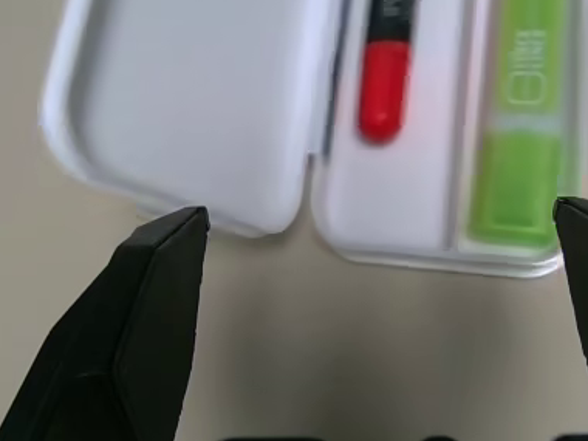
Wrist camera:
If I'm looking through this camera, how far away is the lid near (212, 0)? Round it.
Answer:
8 inches
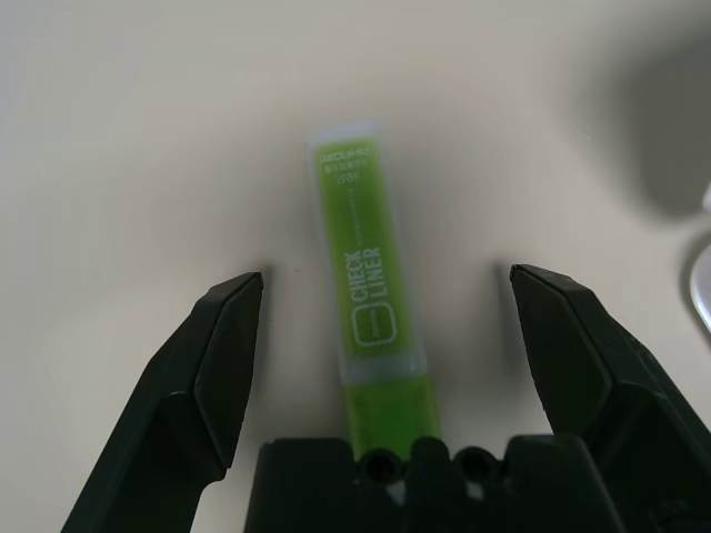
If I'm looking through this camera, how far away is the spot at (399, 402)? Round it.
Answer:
5 inches
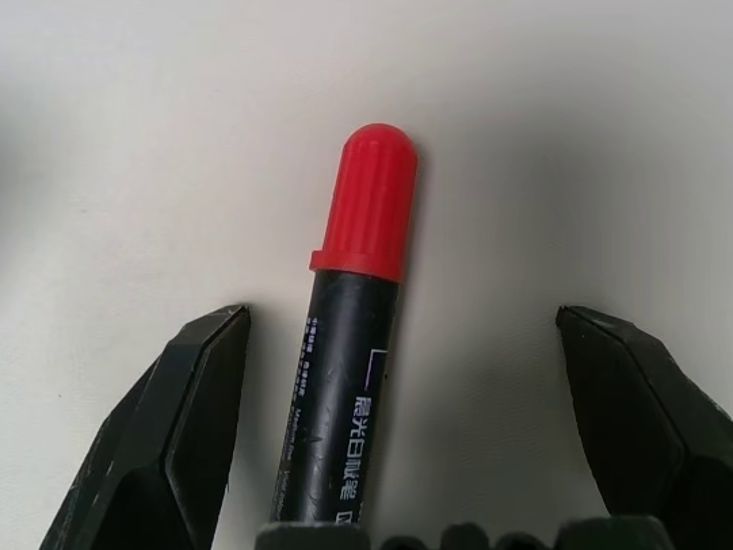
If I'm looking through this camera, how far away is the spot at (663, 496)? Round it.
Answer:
3 inches
